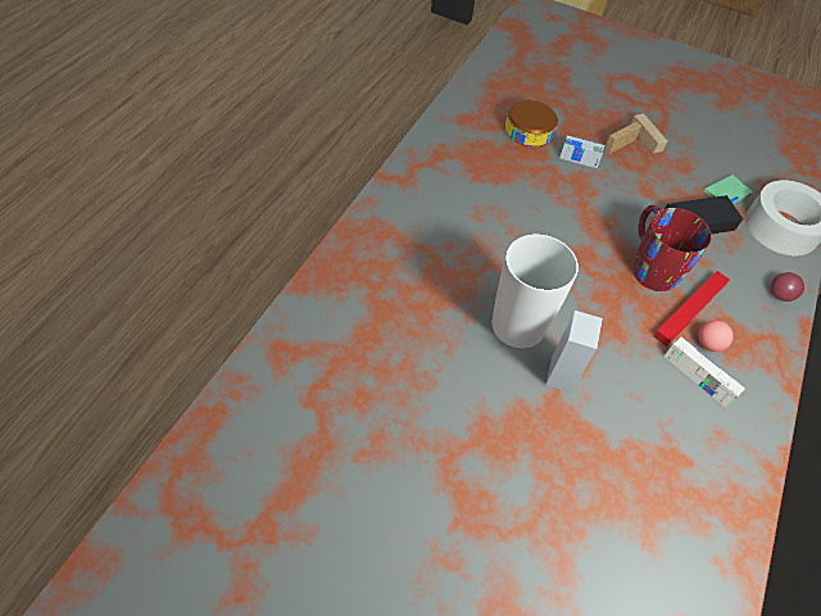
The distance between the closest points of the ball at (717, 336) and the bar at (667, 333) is 0.017 metres.
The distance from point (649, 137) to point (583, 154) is 0.137 metres.
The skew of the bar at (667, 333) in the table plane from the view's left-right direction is 44 degrees.
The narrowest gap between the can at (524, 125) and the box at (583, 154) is 0.026 metres.
